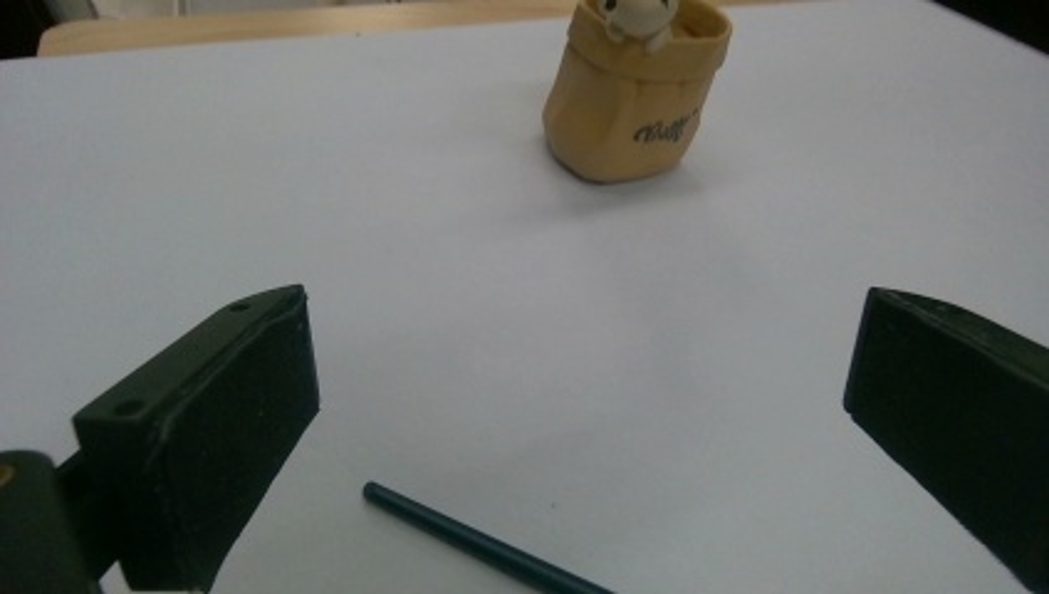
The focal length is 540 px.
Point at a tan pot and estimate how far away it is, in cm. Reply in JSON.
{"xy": [634, 95], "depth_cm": 25.1}
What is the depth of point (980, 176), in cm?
34.2
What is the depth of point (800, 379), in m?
0.219
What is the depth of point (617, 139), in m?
0.266
